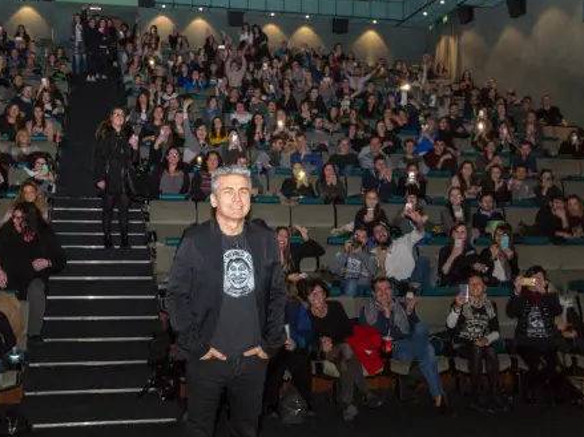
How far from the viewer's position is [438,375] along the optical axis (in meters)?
7.16

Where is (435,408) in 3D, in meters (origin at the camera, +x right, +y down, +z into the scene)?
(1.27, 1.70, 6.99)

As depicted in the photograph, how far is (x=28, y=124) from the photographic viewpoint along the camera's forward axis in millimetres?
11715

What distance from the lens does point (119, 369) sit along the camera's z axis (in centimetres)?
713

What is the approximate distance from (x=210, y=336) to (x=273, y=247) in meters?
0.53

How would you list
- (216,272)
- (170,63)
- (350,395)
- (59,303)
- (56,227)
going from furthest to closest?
(170,63)
(56,227)
(59,303)
(350,395)
(216,272)

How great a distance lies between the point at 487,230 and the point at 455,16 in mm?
15124

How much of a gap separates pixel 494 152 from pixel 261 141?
379cm

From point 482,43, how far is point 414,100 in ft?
16.1

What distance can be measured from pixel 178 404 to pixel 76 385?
99cm

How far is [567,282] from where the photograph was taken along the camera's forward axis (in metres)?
9.46

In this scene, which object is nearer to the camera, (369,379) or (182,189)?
(369,379)

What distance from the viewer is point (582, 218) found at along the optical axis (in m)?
10.5

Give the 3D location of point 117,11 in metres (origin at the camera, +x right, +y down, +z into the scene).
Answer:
(-5.49, -6.53, 24.38)

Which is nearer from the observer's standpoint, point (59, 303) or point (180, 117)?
point (59, 303)

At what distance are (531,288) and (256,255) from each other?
4.94 metres

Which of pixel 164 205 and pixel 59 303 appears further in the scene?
pixel 164 205

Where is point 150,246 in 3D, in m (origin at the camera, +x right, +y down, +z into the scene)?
(-1.63, 0.32, 8.87)

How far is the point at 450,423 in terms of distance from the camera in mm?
6404

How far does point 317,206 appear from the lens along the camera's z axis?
10293 mm

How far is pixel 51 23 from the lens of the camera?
24007 millimetres

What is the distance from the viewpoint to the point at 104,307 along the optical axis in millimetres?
8177

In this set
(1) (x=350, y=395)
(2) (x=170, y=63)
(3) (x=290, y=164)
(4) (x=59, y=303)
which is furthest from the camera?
(2) (x=170, y=63)
